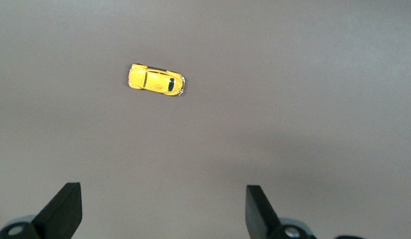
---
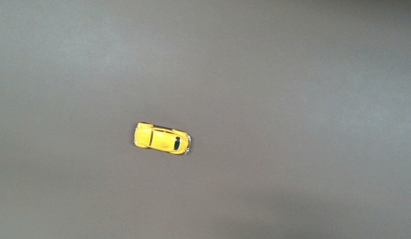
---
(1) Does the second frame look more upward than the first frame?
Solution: Yes
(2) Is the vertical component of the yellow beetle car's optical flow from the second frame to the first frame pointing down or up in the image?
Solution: Up
